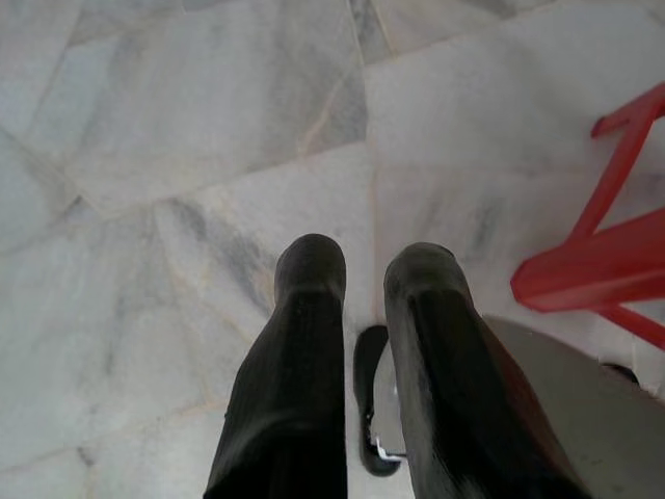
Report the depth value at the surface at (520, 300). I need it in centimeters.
59.5 centimeters

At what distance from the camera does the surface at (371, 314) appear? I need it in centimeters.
60.4 centimeters

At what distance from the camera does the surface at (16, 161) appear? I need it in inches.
26.3 inches

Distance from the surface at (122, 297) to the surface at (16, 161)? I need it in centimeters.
29.1 centimeters

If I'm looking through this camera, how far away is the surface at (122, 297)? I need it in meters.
0.625 meters

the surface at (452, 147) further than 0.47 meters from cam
yes

